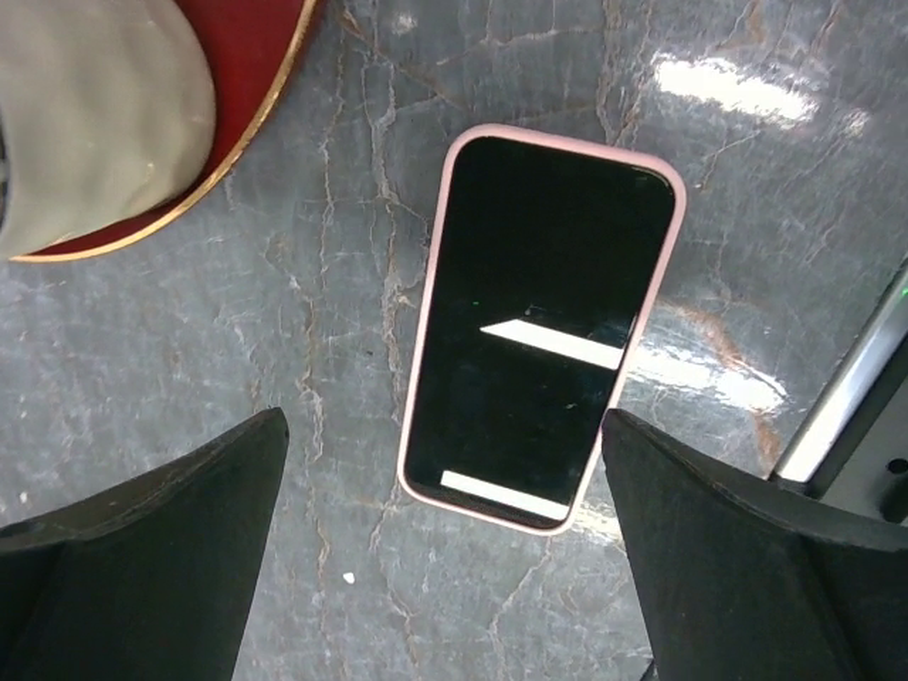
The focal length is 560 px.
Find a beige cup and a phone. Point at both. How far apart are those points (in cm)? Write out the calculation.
Beige cup: pixel (84, 112), depth ≈ 13.6 cm
Phone: pixel (539, 327), depth ≈ 19.3 cm
Offset across the image ≈ 13.2 cm
Depth offset = 19.3 − 13.6 = 5.7 cm
Distance = √(offset across the image² + depth offset²) = √(13.2² + 5.7²) = 14.4 cm
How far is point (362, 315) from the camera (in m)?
0.219
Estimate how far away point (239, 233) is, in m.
0.217
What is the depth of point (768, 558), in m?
0.072
